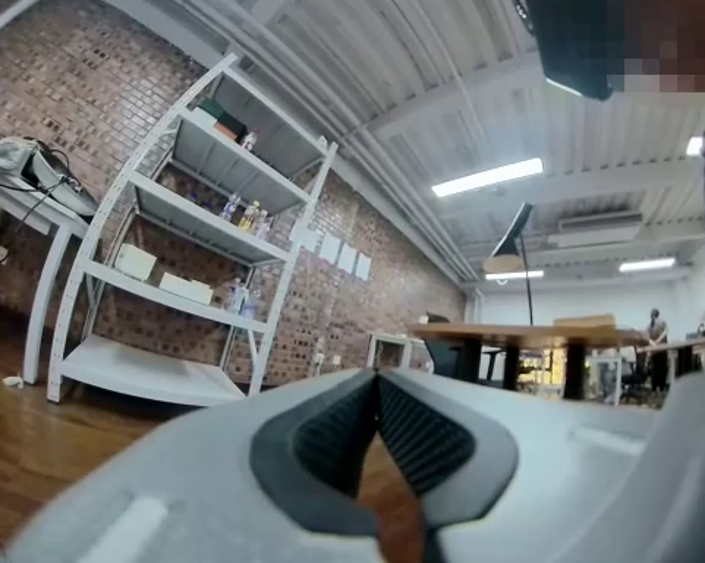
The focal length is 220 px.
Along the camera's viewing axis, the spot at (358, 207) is 2.50 meters out.
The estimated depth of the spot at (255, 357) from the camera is 1.14 meters.
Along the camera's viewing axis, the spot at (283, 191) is 1.28 meters out.
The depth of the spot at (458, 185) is 1.94 meters.
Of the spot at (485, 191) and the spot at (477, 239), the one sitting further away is the spot at (477, 239).
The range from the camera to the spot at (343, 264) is 2.30 meters.
